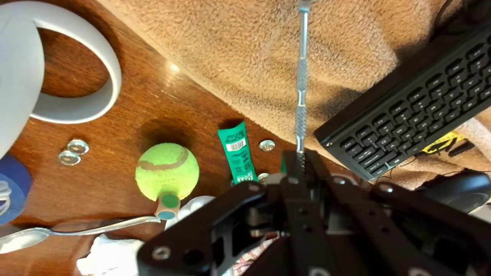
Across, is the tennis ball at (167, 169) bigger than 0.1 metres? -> Nope
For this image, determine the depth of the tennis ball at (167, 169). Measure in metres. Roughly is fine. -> Roughly 0.27 metres from the viewpoint.
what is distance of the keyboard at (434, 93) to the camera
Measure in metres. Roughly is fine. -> Close to 0.27 metres.
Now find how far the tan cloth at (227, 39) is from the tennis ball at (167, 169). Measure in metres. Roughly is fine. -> I'd say 0.13 metres.
